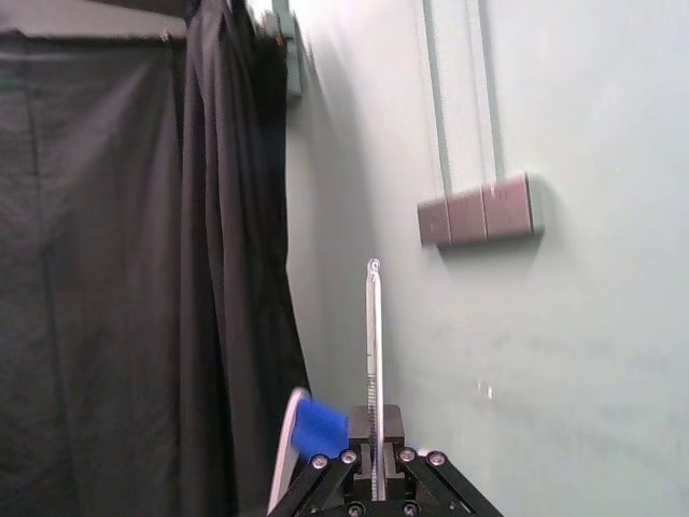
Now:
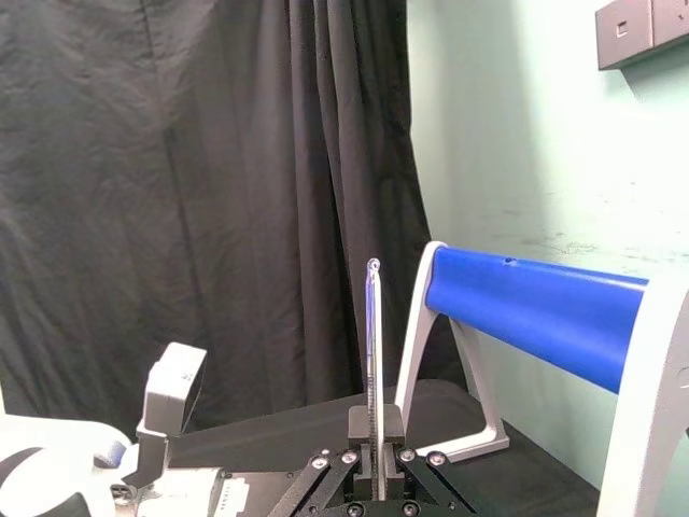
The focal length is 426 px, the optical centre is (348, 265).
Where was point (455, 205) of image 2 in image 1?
[326, 321]
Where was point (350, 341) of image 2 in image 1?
[226, 457]
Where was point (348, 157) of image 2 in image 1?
[230, 289]
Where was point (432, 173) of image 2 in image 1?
[306, 291]
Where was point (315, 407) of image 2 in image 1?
out of view
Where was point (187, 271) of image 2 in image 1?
[52, 390]
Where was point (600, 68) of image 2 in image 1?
[422, 244]
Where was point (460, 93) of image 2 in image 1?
[329, 230]
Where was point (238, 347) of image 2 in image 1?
[104, 469]
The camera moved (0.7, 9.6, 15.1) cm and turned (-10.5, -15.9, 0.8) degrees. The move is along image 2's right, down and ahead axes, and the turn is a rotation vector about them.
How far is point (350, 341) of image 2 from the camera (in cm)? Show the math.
In image 1: (226, 457)
Lens distortion: small
Corrected for the turn = (226, 457) rotated by (10.5, 15.9, -0.8) degrees = (353, 365)
Disparity in y = 365 - 341 = 24 px
Pixels from centre = 365 - 265 = 100 px
Depth = (focal length * move down - pixels from centre * move ahead) / disparity = (426 * 9.6 - 100 * 15.1) / 24 = (4089.6 - 1510) / 24 = 2579.6 / 24 = 107.5 cm
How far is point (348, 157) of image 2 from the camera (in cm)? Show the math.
In image 1: (230, 289)
Lens distortion: small
Corrected for the turn = (230, 289) rotated by (10.5, 15.9, -0.8) degrees = (351, 211)
Disparity in y = 211 - 157 = 54 px
Pixels from centre = 211 - 265 = -54 px
Depth = (focal length * move down - pixels from centre * move ahead) / disparity = (426 * 9.6 - (-54) * 15.1) / 54 = (4089.6 - (-815.4)) / 54 = 4905 / 54 = 90.8 cm
